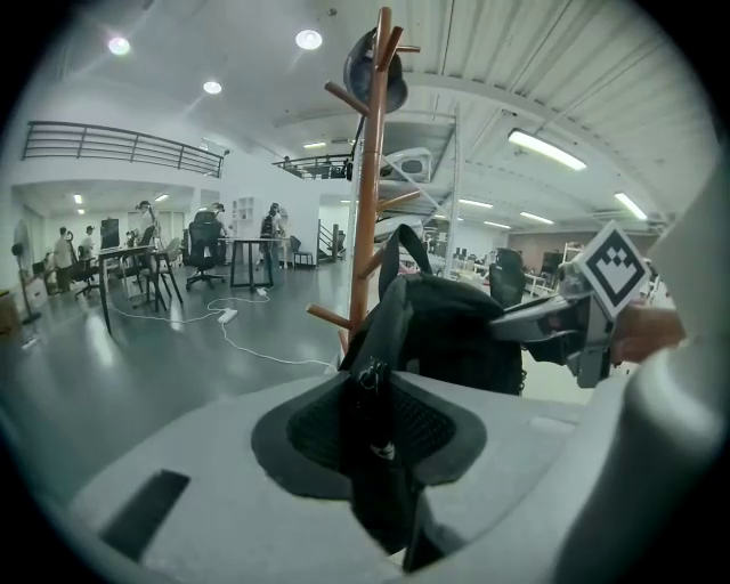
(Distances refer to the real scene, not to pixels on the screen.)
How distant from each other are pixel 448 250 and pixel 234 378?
1.47 meters

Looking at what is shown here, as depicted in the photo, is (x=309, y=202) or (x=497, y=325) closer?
(x=497, y=325)

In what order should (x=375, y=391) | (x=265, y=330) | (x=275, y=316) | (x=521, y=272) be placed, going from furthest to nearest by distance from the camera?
(x=275, y=316), (x=265, y=330), (x=521, y=272), (x=375, y=391)

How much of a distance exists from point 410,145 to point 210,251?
9.505ft

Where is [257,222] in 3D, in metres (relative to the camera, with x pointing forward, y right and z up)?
(4.039, -2.922, 1.773)

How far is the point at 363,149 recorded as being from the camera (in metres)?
0.24

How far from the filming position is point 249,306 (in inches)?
69.96

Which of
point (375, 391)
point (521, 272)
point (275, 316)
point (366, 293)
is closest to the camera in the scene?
point (375, 391)

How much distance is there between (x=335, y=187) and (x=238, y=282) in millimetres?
3559

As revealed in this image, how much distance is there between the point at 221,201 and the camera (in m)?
3.87

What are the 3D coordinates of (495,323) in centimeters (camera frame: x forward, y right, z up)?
(16.5, 14.6, -3.9)

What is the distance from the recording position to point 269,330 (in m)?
1.39

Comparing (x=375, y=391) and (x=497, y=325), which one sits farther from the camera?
(x=497, y=325)

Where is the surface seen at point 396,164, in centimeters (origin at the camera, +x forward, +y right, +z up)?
(84.2, 17.4, 70.0)

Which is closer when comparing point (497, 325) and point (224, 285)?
point (497, 325)

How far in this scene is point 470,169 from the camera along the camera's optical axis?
9.222ft

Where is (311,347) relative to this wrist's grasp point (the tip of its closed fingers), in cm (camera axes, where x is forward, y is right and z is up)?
(113.2, -41.6, -39.6)

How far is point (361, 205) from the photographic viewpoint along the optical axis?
25.9 cm

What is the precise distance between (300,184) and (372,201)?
495.6cm

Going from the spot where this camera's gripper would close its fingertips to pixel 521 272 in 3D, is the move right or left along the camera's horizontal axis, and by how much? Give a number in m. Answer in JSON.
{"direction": "right", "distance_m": 1.190}

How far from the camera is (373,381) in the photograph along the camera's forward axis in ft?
0.33

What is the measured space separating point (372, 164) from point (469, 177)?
4.38 m

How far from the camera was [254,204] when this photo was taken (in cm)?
396.2

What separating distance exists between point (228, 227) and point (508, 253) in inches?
236.62

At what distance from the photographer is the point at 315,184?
4142 millimetres

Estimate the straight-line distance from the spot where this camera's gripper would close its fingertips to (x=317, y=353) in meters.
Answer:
1.20

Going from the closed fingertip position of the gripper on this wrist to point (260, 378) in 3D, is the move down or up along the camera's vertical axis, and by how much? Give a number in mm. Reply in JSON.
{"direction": "down", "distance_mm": 488}
